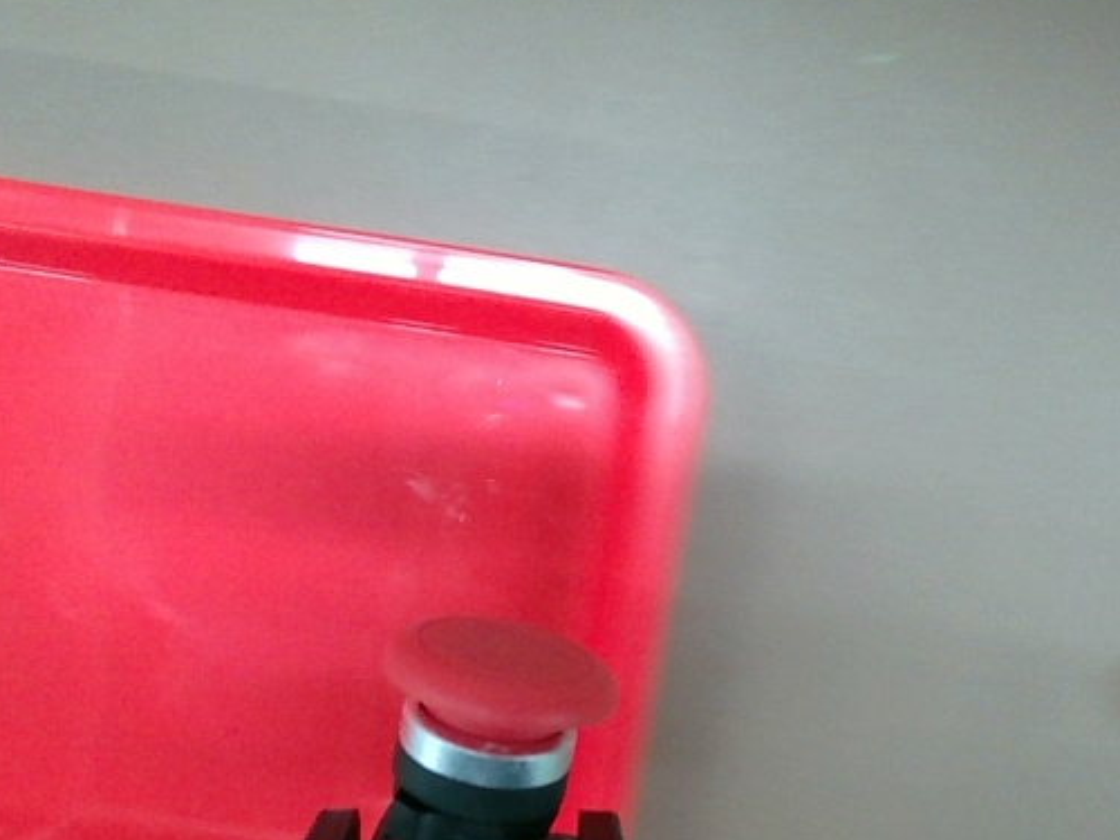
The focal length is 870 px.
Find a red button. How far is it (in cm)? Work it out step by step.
Pixel: (500, 675)
Edges: (389, 668), (618, 697)
Size in pixels = sqrt((618 - 389)^2 + (697 - 668)^2) = 231 px
True size ≈ 3.7 cm
Depth = focal length * true size / size in pixels = 870 * 3.7 / 231 = 13.9 cm
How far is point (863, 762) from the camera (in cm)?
30.9
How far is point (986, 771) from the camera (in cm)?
30.9
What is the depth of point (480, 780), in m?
0.129
